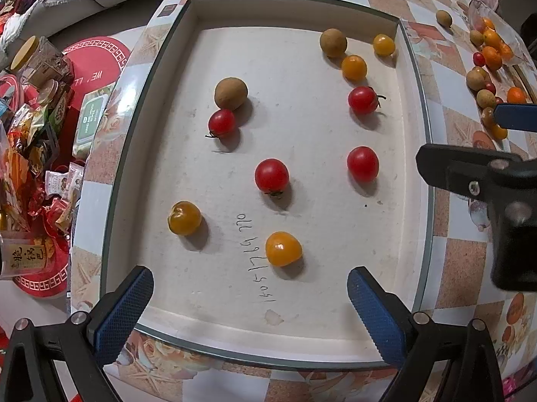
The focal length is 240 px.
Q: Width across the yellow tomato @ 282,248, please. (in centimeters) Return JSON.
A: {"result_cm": 2.1}
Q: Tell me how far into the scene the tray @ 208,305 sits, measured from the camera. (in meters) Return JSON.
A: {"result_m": 0.151}
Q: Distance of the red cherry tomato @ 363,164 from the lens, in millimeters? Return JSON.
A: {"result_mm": 137}
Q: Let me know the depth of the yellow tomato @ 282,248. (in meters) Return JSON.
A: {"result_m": 0.136}
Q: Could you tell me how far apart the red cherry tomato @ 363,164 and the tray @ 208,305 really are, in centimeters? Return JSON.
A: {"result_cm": 14.1}
